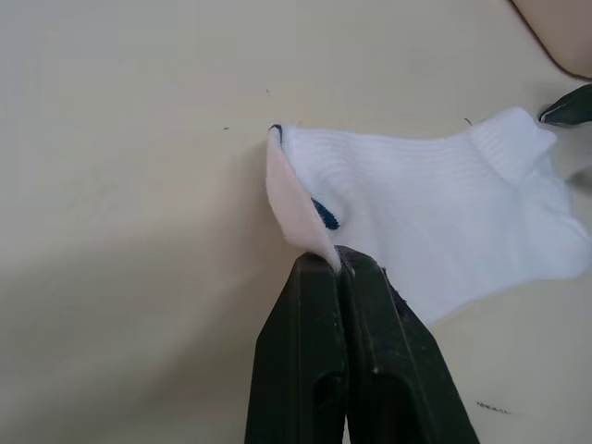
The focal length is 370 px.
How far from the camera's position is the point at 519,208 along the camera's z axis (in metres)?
0.175

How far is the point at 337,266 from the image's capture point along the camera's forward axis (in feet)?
0.260

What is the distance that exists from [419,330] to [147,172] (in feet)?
0.298

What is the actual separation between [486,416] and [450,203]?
0.081 m

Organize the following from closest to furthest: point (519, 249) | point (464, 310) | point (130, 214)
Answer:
point (130, 214) → point (464, 310) → point (519, 249)

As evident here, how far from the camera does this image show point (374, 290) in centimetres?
7.0

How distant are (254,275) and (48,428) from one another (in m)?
0.061

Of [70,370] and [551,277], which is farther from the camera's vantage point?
[551,277]

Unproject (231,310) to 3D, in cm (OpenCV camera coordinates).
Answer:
(-1.7, 2.6, 10.7)

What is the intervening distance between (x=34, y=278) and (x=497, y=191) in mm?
184

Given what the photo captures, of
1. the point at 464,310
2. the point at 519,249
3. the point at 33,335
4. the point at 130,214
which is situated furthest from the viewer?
the point at 519,249

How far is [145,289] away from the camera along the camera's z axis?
0.331 feet

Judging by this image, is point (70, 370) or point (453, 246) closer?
point (70, 370)

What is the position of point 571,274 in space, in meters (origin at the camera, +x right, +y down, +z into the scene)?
(0.135, 0.025, 0.173)

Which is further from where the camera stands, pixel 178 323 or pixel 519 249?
pixel 519 249

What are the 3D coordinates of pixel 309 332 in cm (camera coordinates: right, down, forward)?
(0.3, 1.8, 6.1)

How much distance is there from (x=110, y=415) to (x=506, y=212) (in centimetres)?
17.3

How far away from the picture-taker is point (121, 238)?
0.104m

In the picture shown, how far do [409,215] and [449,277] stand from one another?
2.7 centimetres

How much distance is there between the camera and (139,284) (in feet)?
0.331

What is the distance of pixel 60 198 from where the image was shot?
102 millimetres

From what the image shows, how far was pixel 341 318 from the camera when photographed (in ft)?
0.214

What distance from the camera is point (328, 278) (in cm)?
7.4
